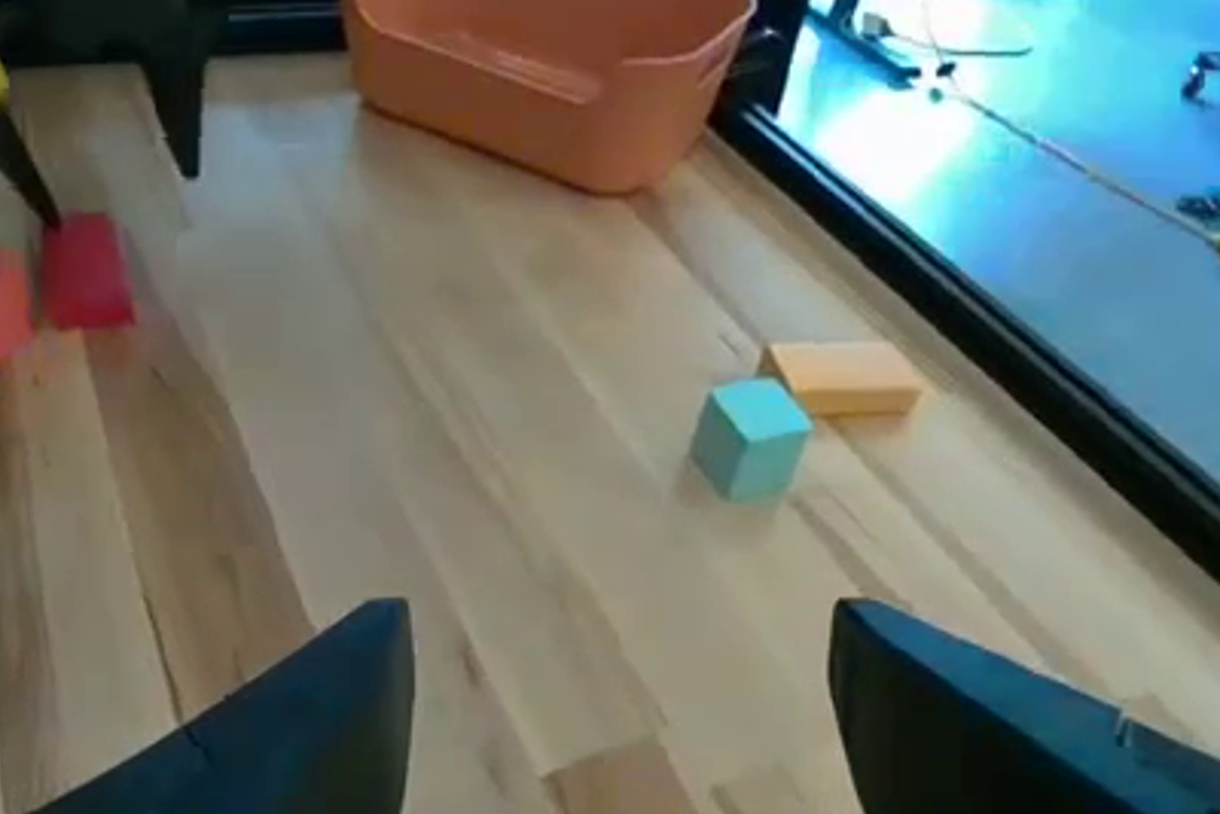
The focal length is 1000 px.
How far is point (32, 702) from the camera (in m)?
0.269
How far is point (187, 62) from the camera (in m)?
0.386
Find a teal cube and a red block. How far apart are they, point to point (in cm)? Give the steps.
Teal cube: pixel (754, 425), depth: about 35.3 cm
Red block: pixel (83, 272), depth: about 38.4 cm
Offset in the image plane: about 26.0 cm
Depth offset = 38.4 - 35.3 = 3.1 cm
Total distance = sqrt(offset in the image plane^2 + depth offset^2) = sqrt(26.0^2 + 3.1^2) = 26.2 cm
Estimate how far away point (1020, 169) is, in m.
2.689
